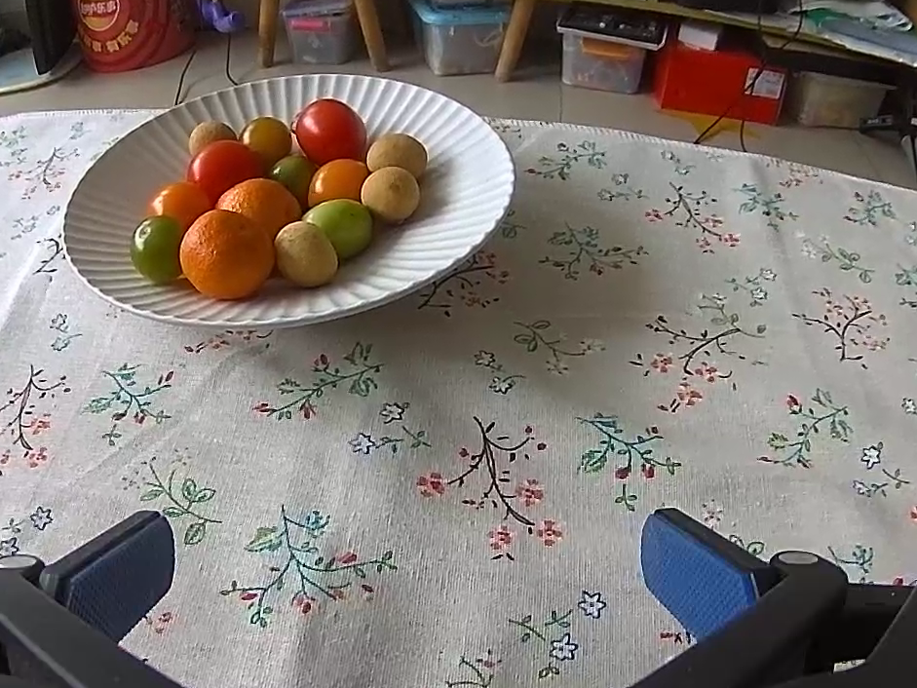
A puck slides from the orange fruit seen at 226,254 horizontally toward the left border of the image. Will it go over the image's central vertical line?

No

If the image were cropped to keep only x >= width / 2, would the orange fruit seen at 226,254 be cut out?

Yes

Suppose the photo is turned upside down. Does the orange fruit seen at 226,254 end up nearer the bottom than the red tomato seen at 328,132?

No

